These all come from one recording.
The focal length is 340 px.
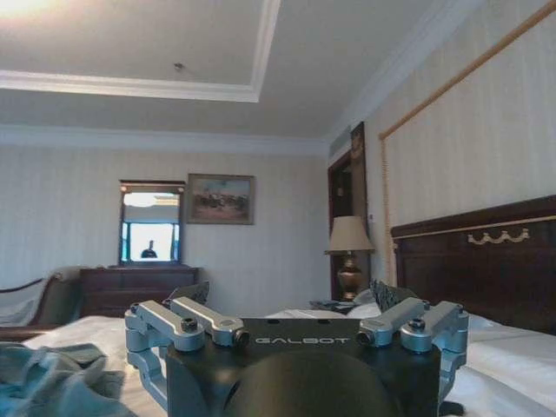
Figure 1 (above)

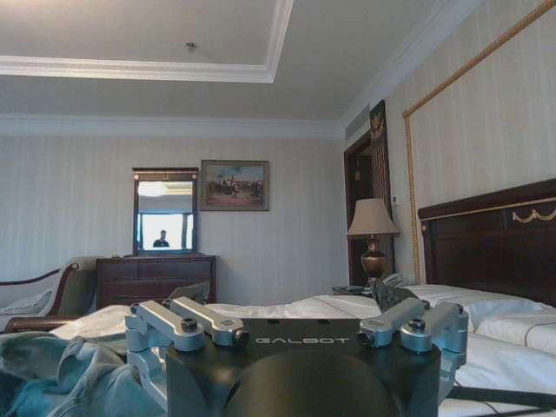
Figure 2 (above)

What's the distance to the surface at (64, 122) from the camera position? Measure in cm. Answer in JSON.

{"estimate_cm": 384}

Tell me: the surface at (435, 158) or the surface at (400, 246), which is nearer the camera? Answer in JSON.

{"estimate": "surface at (435, 158)"}

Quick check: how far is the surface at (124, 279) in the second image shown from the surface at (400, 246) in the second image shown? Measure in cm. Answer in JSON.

{"estimate_cm": 258}

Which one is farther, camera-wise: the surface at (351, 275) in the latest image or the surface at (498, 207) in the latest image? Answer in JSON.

{"estimate": "surface at (351, 275) in the latest image"}

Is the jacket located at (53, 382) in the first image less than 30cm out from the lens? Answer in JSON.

{"estimate": false}

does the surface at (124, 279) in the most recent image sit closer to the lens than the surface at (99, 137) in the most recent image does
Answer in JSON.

{"estimate": true}

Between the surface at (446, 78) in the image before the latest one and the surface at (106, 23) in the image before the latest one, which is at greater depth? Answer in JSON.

{"estimate": "surface at (106, 23) in the image before the latest one"}

